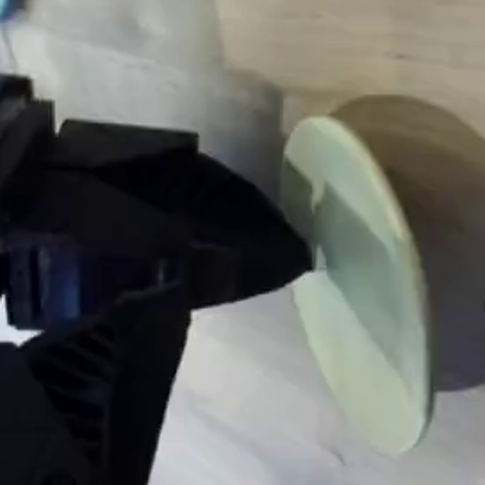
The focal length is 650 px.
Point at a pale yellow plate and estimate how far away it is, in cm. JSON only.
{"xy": [359, 296], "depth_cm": 21.9}
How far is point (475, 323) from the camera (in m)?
0.228
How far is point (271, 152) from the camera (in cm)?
26.0
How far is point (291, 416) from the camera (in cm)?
32.0
